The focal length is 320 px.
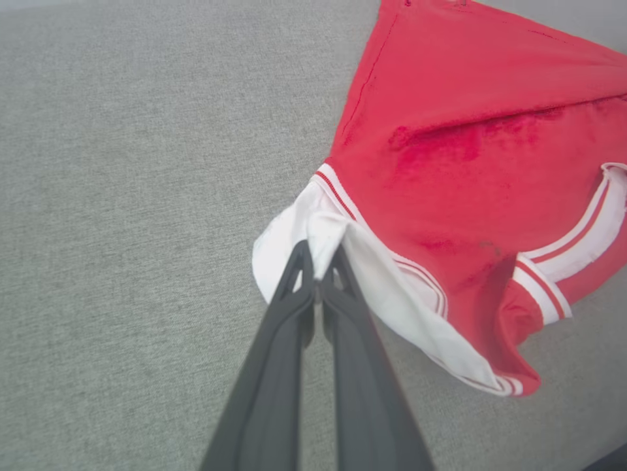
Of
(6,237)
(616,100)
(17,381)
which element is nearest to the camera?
(17,381)

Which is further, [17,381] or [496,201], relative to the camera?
[496,201]

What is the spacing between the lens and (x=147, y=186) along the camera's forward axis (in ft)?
0.675

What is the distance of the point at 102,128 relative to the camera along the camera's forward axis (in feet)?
0.739

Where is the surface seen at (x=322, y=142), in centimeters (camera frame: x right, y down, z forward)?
(0.7, -6.7, 22.7)

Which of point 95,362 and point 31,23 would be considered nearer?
point 95,362

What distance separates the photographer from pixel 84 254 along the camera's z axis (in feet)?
0.611

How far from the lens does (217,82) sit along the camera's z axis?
0.822 ft

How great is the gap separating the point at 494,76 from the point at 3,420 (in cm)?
41.3

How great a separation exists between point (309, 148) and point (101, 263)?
14.5 centimetres

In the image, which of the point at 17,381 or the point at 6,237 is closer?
the point at 17,381

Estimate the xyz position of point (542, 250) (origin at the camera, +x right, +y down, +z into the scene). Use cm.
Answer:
(14.5, 1.0, 19.1)

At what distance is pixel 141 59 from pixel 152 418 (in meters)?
0.262

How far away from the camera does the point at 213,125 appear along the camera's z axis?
22.9cm

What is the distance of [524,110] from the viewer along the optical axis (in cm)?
24.6

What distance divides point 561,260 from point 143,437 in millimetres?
250

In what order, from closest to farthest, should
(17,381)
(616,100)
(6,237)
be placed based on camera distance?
1. (17,381)
2. (6,237)
3. (616,100)

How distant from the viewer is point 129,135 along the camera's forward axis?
0.223 m

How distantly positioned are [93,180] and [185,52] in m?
0.139

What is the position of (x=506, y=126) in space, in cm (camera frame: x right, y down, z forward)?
(15.6, -8.8, 24.5)

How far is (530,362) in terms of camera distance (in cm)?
18.0

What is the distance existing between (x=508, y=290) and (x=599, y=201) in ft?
0.393

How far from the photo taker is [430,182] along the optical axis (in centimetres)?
21.8
